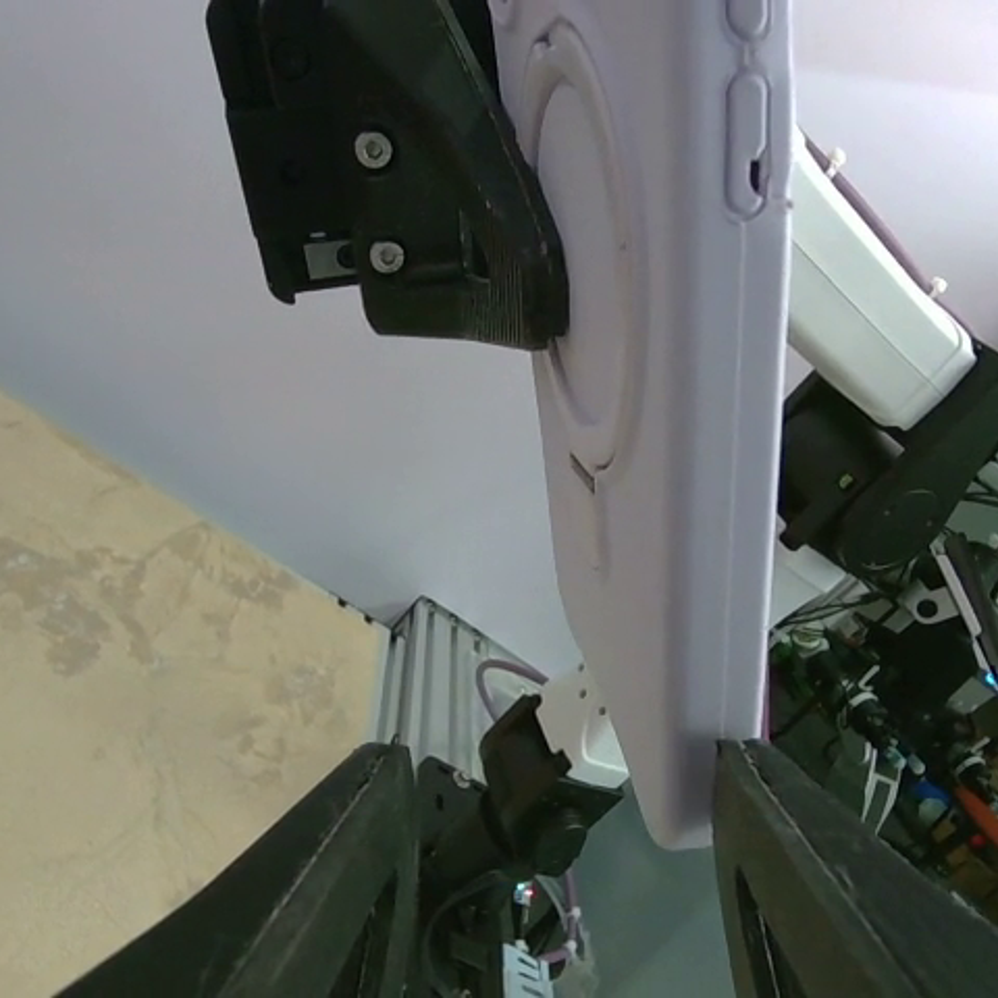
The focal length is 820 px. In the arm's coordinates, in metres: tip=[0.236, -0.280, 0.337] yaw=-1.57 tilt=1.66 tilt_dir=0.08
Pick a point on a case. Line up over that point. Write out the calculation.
Case: at (647, 104)
Going straight down, the gripper lands at: (562, 789)
Error right in the picture: about -0.041 m, ignoring height (the point only appears right of the landing spot because of the viewpoint)
Error up in the picture: about 0.003 m
Picture right, in the arm's axes = (cos(yaw), sin(yaw)) = (cos(-1.57), sin(-1.57)) = (0.001, -1.000)
Picture up, in the arm's axes = (-sin(yaw), cos(yaw)) = (1.000, 0.001)
Move = error right * picture right + error up * picture up = -0.041 * (0.001, -1.000) + 0.003 * (1.000, 0.001) = (0.003, 0.041) m
Goal = tip + move = (0.236, -0.280) + (0.003, 0.041) = (0.239, -0.239) m
Distance to move = sqrt(0.003^2 + 0.041^2) = 0.041 m
Lined up already (within 0.02 m)? 0.041 >= 0.02, so no
